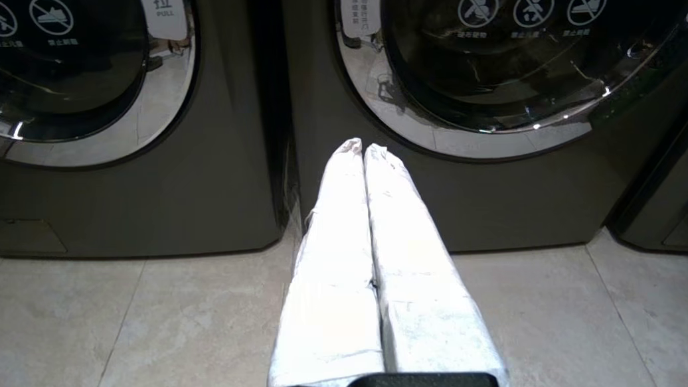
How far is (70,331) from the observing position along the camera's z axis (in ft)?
2.745

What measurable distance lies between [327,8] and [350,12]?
0.103 feet

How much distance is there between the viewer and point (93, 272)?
928mm

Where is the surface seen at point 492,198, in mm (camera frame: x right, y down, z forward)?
(282, 8, 839)

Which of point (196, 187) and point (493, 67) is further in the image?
point (196, 187)

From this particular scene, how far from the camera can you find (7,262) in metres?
0.947

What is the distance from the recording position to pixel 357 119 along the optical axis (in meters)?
0.695

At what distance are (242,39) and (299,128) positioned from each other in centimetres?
17.5

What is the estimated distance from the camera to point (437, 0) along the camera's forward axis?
57.4 centimetres

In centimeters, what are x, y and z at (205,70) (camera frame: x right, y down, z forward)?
(-20.6, -18.4, 63.3)

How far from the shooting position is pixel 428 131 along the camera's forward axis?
2.325ft

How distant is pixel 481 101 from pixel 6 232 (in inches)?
38.04

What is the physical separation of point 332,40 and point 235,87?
174 millimetres

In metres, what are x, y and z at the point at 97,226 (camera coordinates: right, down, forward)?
(-0.503, 0.066, 0.859)

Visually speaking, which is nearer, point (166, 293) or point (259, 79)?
point (259, 79)

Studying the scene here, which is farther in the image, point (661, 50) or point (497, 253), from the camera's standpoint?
point (497, 253)

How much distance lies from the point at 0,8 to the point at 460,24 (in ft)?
2.040

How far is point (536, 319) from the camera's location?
0.875 metres

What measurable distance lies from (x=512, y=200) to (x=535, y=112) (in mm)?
203

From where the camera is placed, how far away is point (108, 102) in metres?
0.664

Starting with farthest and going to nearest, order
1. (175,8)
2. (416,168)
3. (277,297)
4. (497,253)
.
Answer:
1. (497,253)
2. (277,297)
3. (416,168)
4. (175,8)

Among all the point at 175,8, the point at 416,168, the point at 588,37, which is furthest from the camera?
the point at 416,168

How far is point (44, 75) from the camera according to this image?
62.5cm
